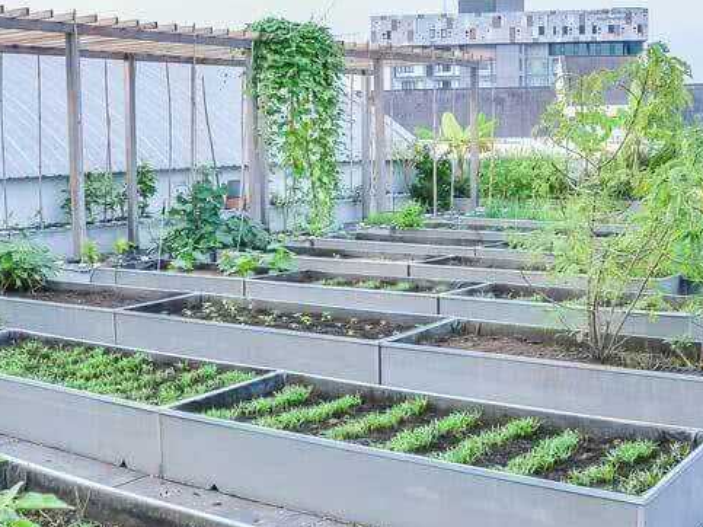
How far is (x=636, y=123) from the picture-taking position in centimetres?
739

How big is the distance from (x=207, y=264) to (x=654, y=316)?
19.0 feet

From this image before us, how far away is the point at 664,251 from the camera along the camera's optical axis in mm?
6957

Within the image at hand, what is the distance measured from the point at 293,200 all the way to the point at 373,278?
14.8 ft

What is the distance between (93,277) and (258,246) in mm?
2076

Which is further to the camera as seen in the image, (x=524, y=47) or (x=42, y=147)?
(x=524, y=47)

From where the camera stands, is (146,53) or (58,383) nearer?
(58,383)

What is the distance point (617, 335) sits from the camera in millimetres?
7584

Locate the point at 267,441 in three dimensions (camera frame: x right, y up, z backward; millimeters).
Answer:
(-425, -895, -5413)

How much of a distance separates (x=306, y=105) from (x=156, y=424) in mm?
8597

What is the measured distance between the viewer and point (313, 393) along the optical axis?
6641mm

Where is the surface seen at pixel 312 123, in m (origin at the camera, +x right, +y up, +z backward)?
(-0.52, 1.83, -14.12)

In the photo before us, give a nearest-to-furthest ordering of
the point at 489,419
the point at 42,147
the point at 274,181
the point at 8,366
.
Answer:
1. the point at 489,419
2. the point at 8,366
3. the point at 42,147
4. the point at 274,181

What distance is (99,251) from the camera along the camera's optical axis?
48.7 feet

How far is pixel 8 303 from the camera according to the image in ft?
32.2

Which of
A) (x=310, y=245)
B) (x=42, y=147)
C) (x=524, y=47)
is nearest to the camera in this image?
(x=310, y=245)

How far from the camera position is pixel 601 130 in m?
7.45

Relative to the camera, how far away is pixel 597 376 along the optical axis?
677 centimetres

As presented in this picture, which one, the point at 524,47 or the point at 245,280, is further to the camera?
the point at 524,47

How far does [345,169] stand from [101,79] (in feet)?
16.0

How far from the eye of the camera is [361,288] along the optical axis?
10043mm

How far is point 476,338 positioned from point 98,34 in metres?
5.91

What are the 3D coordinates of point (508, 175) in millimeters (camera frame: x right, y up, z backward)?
(2991, 1679, -20691)
